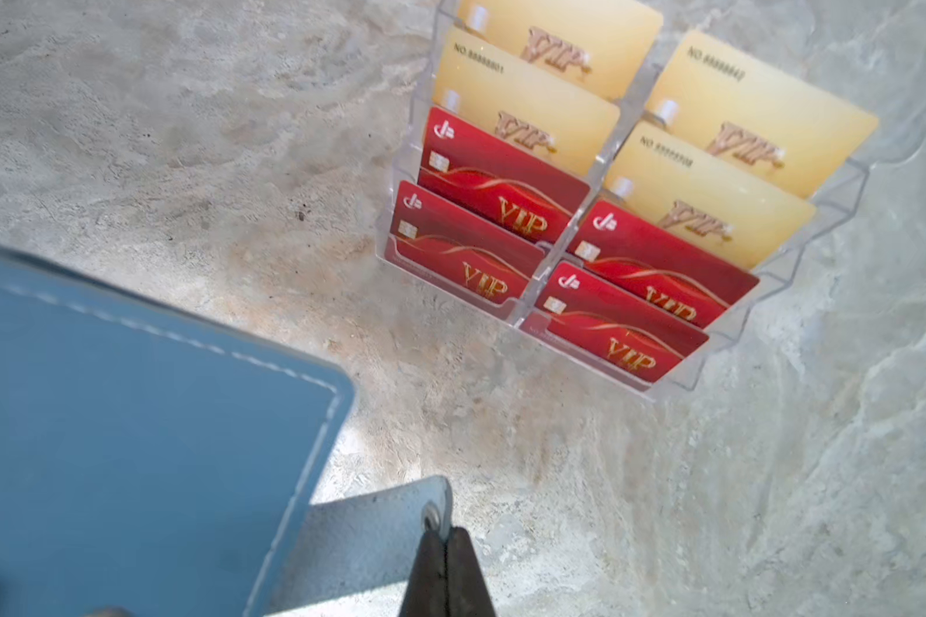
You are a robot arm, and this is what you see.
<question>how long is the thing, the pale gold cards near (x=733, y=115)</question>
<answer>Roughly 8.6 cm at its longest.</answer>
<question>Estimate how far the pale gold cards near (x=733, y=115) lies from the red cards near (x=467, y=255) in the physical scene.</question>
<answer>About 13.6 cm.</answer>
<question>Estimate the camera's range to the red cards near (x=467, y=255).</question>
<answer>It's roughly 22.7 cm from the lens.</answer>
